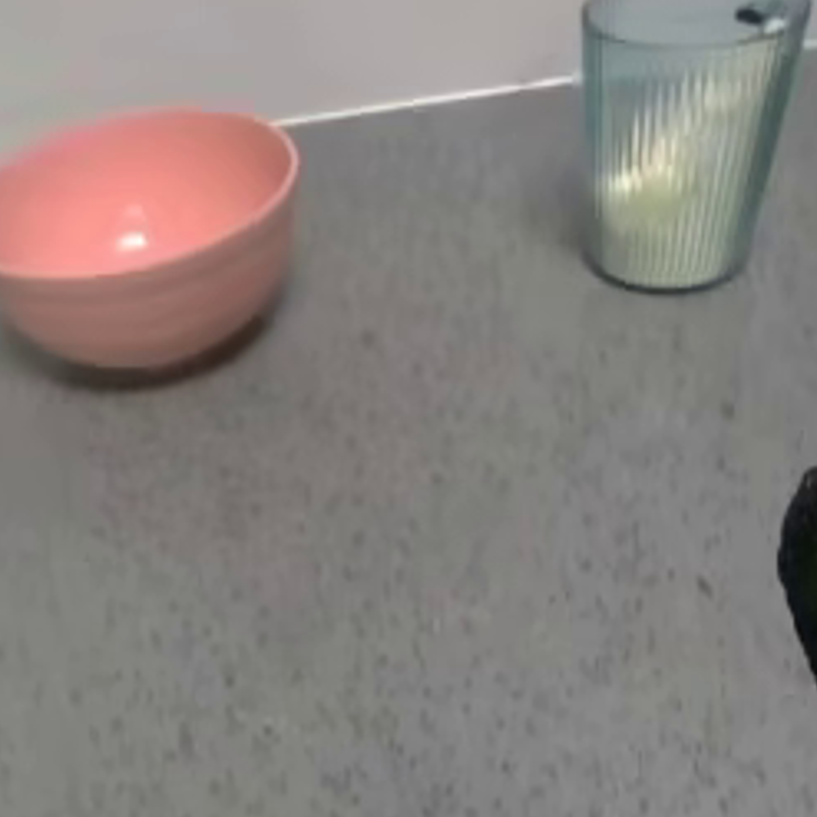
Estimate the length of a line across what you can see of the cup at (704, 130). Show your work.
Physical span ~ 7.3 cm
Opposite edges: (587, 130), (778, 130)
Span in the image = 778 - 587 = 191 px
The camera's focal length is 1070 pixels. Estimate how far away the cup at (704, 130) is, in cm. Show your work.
Distance = focal length * physical span / span in the image = 1070 * 7.3 / 191 = 40.9 cm
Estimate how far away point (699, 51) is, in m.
0.385
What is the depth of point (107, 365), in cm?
45.0
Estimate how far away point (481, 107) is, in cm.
61.6
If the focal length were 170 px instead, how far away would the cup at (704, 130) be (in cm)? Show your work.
Distance = focal length * physical span / span in the image = 170 * 7.3 / 191 = 6.5 cm
